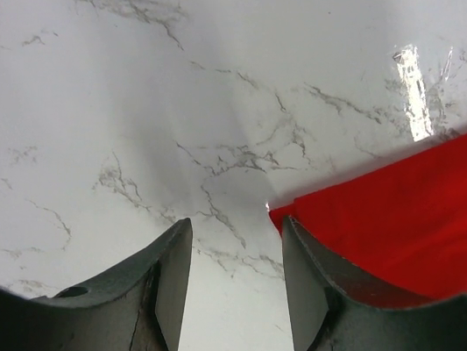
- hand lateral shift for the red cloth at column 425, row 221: Right 8.5 centimetres
